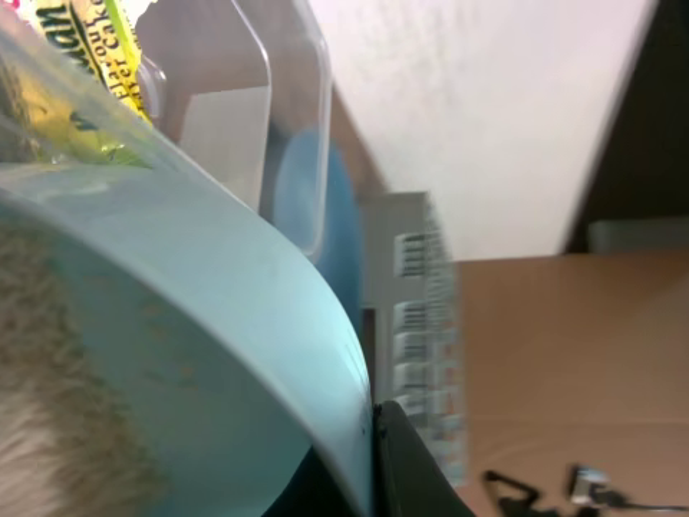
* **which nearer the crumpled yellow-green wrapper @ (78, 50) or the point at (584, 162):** the crumpled yellow-green wrapper @ (78, 50)
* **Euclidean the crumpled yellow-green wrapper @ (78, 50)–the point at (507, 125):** 62 centimetres
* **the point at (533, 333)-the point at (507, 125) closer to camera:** the point at (507, 125)
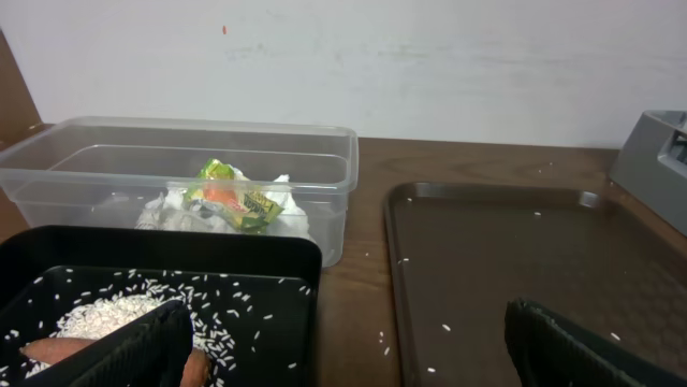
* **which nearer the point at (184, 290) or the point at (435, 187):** the point at (184, 290)
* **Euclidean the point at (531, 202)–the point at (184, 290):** 42 centimetres
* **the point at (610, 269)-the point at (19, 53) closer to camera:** the point at (610, 269)
